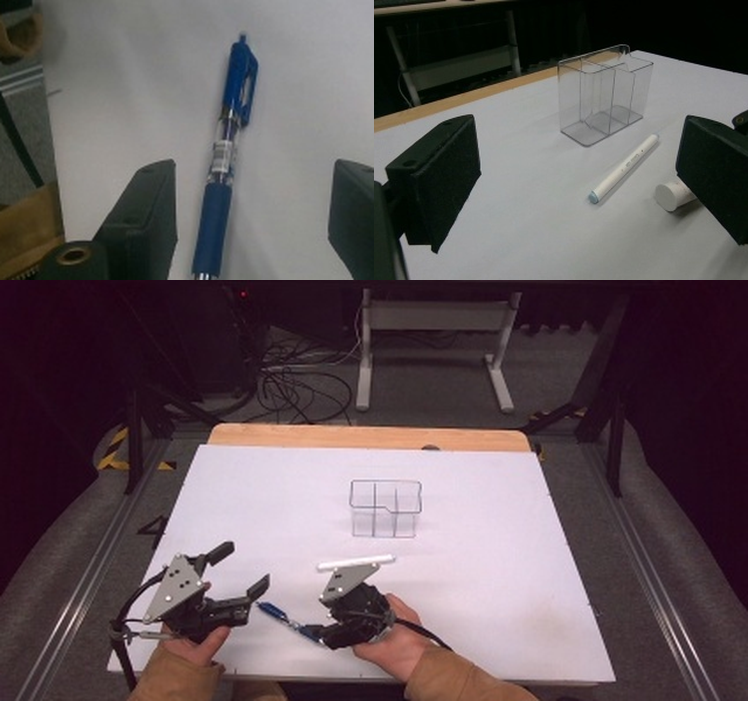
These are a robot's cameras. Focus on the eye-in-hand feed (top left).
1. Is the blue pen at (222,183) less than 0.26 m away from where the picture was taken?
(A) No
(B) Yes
B
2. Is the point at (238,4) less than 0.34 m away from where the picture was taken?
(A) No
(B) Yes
B
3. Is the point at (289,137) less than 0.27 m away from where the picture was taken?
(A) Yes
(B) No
A
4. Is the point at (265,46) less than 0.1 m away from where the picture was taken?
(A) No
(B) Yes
A
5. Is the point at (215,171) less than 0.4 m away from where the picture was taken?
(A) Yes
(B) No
A
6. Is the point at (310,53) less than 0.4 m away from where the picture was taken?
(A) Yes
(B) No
A
